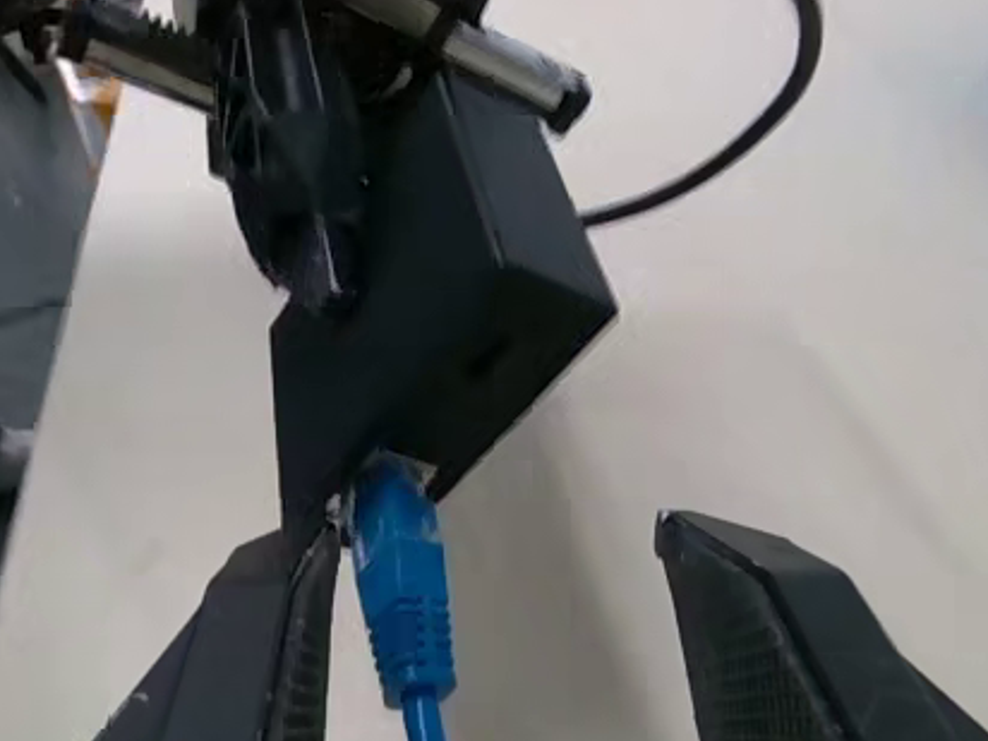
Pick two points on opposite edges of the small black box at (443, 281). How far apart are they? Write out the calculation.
Physical span ≈ 6.0 cm
Opposite edges: (279, 459), (552, 164)
Span in pixels = √((552 - 279)² + (459 - 164)²) = 402 px
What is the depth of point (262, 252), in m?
0.154
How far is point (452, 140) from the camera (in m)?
0.129
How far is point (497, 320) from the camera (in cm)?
11.8
